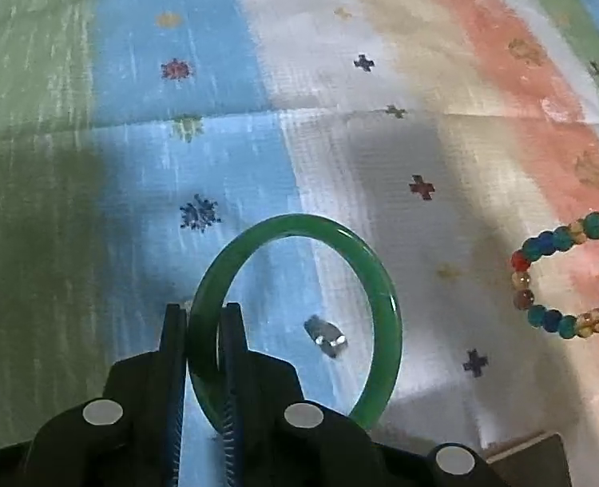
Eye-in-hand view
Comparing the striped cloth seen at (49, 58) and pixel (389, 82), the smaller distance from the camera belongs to the striped cloth seen at (49, 58).
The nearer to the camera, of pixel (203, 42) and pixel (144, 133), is pixel (144, 133).
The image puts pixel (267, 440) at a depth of 80 mm.
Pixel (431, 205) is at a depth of 310 mm.
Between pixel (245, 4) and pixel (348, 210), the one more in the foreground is pixel (348, 210).
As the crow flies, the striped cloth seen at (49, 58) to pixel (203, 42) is 111 mm.
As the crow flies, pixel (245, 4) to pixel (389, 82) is 130 mm.
